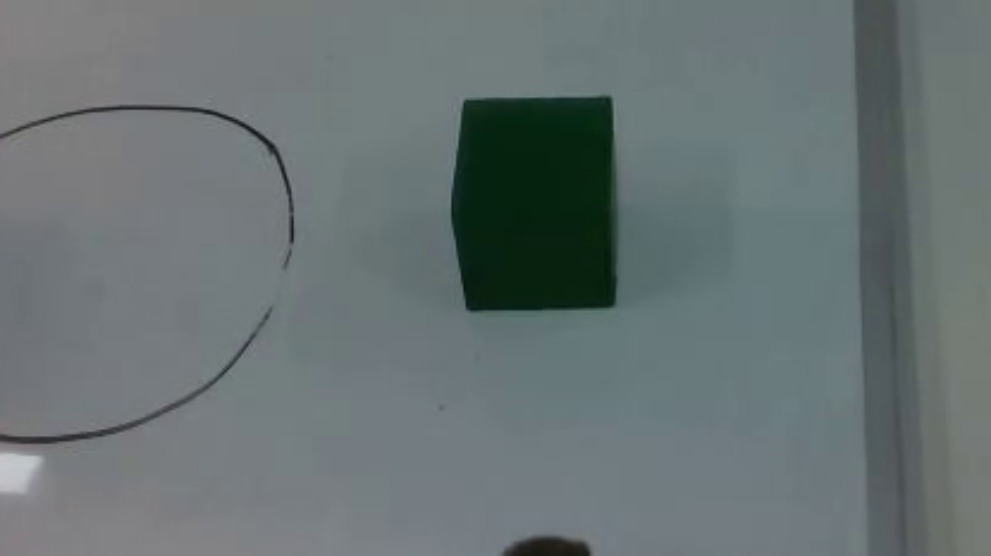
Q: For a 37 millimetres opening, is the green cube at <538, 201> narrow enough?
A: no
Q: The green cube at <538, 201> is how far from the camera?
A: Approximately 43 centimetres.
